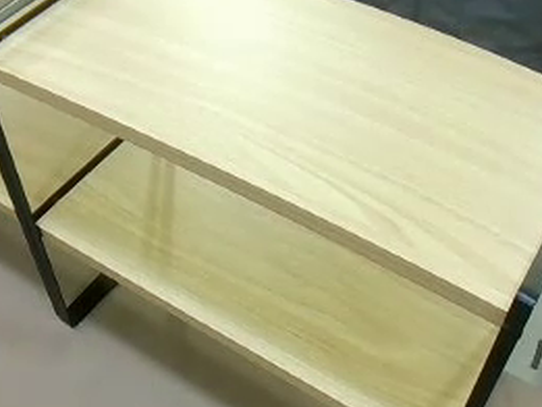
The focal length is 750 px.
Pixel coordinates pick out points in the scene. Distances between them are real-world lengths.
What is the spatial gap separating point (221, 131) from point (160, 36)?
11.0cm

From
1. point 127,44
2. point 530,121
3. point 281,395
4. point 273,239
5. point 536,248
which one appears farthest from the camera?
point 281,395

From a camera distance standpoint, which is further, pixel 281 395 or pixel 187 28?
pixel 281 395

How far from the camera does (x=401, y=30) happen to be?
0.53m

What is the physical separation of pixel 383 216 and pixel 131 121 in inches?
6.52

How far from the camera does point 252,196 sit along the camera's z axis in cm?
43.0

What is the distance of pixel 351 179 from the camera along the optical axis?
1.399 ft

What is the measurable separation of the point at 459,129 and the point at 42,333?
0.49m

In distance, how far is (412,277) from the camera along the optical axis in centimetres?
39.5

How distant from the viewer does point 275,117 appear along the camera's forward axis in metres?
0.46

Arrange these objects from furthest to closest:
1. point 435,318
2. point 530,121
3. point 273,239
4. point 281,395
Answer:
point 281,395
point 273,239
point 435,318
point 530,121

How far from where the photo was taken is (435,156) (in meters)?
0.44

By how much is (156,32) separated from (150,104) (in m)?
0.08

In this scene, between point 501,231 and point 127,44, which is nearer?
point 501,231

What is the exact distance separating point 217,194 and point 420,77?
23.8 centimetres

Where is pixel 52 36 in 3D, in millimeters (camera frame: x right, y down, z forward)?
(-156, -124, 519)

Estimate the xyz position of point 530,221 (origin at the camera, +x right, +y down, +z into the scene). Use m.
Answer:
(0.147, 0.008, 0.407)

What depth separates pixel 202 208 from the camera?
65.1 centimetres

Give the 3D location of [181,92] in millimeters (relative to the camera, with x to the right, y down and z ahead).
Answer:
(-57, -72, 476)

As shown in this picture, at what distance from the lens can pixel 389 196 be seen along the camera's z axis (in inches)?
16.42

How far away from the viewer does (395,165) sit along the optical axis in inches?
17.11

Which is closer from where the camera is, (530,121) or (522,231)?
(522,231)

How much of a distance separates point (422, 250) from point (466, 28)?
1.866ft
